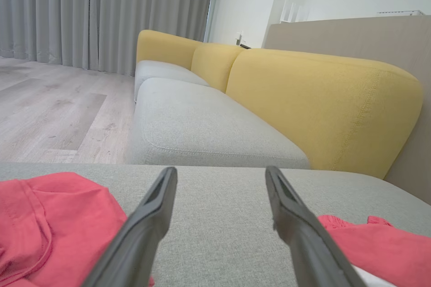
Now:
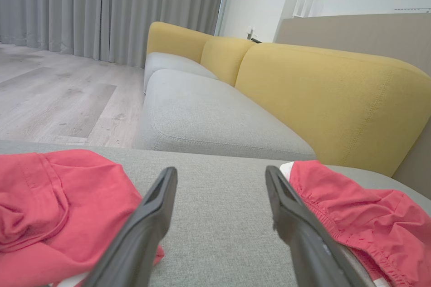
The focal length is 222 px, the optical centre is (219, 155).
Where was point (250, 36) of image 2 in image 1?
[239, 42]
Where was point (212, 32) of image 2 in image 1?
[201, 39]
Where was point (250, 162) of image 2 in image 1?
[243, 173]
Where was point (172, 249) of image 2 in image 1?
[163, 275]
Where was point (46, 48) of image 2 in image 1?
[34, 59]
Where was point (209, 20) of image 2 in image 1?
[198, 26]
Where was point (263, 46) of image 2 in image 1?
[252, 52]
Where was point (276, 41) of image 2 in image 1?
[264, 46]
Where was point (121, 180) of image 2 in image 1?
[107, 206]
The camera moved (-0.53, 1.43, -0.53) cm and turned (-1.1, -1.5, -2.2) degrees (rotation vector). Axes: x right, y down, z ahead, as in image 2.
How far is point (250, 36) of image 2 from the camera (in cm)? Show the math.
In image 1: (239, 42)
Lens distortion: small
With the camera's turn undone = (239, 42) rotated by (1.1, 1.5, 2.2) degrees = (250, 37)
Parallax in y = 37 - 36 = 1 px, too small to triangulate
Depth ≈ 212.0 cm
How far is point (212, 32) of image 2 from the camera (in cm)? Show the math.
In image 1: (201, 39)
Lens distortion: small
With the camera's turn undone = (201, 39) rotated by (1.1, 1.5, 2.2) degrees = (211, 33)
Parallax in x = 211 - 212 = -1 px, too small to triangulate
Depth ≈ 326.2 cm
